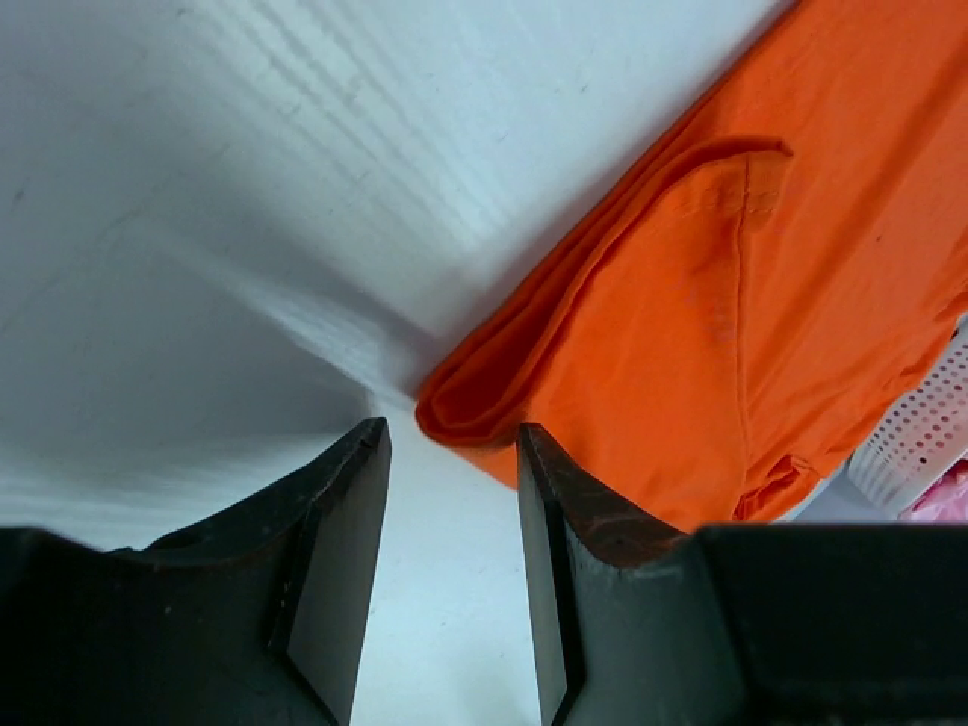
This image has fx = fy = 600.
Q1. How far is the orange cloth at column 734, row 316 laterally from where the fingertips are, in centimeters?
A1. Looks like 9.6 cm to the right.

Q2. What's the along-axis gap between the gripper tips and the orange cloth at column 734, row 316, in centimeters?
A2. The orange cloth at column 734, row 316: 6.4 cm.

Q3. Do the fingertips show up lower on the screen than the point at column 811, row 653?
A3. No.

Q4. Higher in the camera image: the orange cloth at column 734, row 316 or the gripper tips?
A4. The orange cloth at column 734, row 316 is higher in the camera image.

